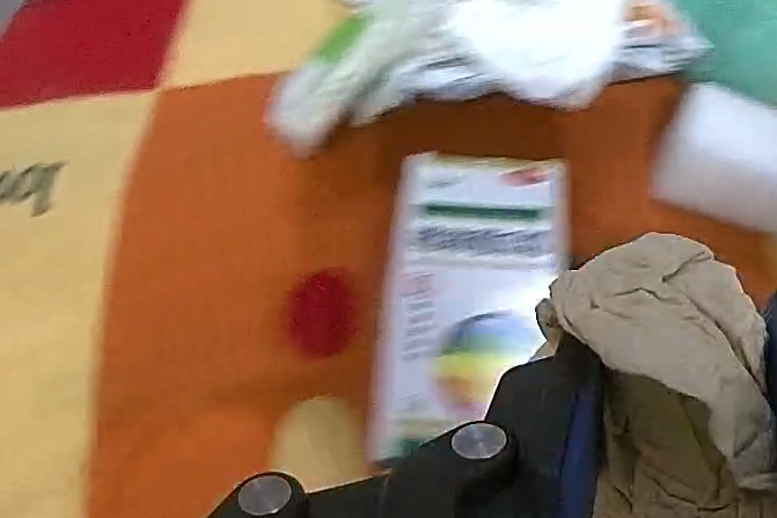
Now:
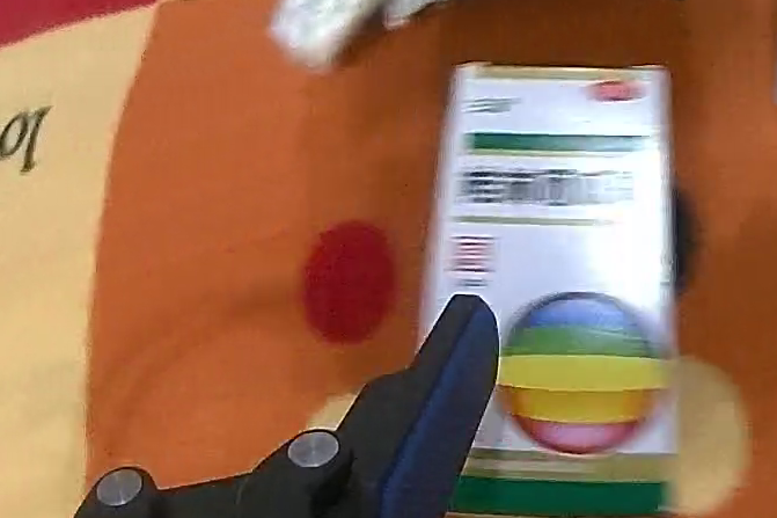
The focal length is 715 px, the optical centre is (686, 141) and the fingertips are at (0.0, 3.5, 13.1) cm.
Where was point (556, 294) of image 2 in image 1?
[479, 314]
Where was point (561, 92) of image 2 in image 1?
[488, 175]
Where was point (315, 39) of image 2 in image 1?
[302, 130]
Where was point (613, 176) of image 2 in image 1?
[526, 236]
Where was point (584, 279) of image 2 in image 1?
[502, 306]
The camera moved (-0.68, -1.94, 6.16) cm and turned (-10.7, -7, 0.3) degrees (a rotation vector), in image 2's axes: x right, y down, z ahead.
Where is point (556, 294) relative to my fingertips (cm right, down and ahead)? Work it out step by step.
In image 1: (479, 314)
Lens distortion: small
With the camera's turn undone = (479, 314) rotated by (10.7, 7, -0.3) degrees = (576, 175)
Shift in y = 175 - 294 = -119 px
Pixels from centre = 175 - 141 = 34 px
Depth = (focal length * move down - pixels from centre * move ahead) / shift = (715 * (-1.94) - 34 * 6.16) / (-119) = (-1387.1 - 209.44) / (-119) = -1596.54 / (-119) = 13.4 cm
Right of the camera = (x - centre x) * depth / focal length = (556 - 686) * 13.4 / 715 = -2.4 cm
Down from the camera = (y - centre y) * depth / focal length = (294 - 141) * 13.4 / 715 = 2.9 cm
From the fingertips = (right, down, depth) - fingertips = (-2.4, 2.9, 13.4) - (0.0, 3.5, 13.1) = (-2.4, -0.6, 0.3) cm
Between the fingers? maybe
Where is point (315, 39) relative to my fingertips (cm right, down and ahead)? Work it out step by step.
In image 1: (302, 130)
Lens distortion: too large to triangulate
Depth by eye: about 16.0 cm
Right of the camera: about -9.3 cm
Down from the camera: about -2.5 cm
From the fingertips = (right, down, depth) - fingertips = (-9.3, -2.5, 16.0) - (0.0, 3.5, 13.1) = (-9.3, -6.0, 2.9) cm
Between the fingers? no
